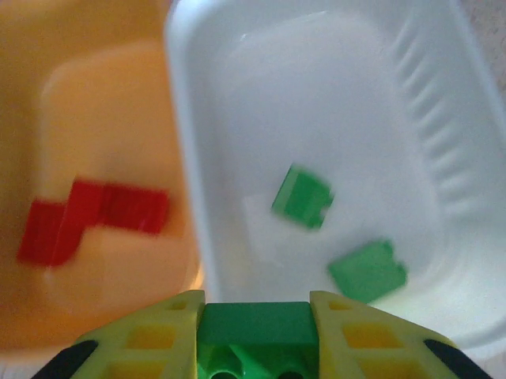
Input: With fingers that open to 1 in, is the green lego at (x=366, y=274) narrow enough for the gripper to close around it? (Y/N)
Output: N.
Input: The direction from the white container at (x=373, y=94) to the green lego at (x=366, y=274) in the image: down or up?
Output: Down.
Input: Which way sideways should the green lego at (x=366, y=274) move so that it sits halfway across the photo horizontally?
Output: Left.
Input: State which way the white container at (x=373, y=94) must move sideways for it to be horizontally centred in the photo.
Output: Left.
